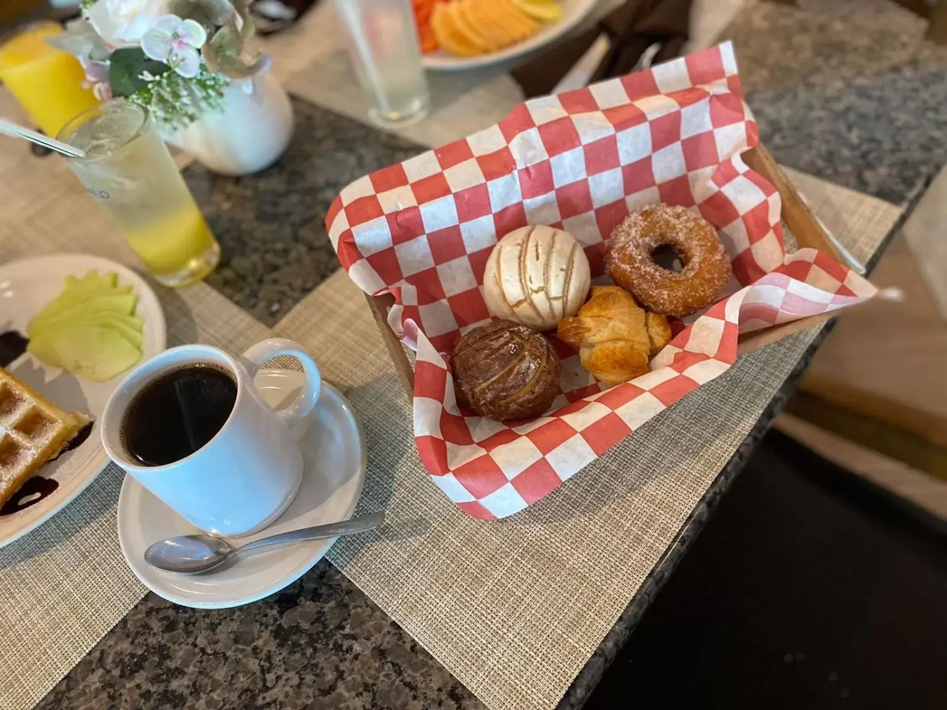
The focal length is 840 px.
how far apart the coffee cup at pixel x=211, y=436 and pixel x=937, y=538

50.0 cm

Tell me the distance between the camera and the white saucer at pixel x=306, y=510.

46.2 cm

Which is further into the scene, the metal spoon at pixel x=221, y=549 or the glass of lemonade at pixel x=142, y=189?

the glass of lemonade

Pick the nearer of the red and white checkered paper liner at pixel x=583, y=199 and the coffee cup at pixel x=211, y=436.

the coffee cup

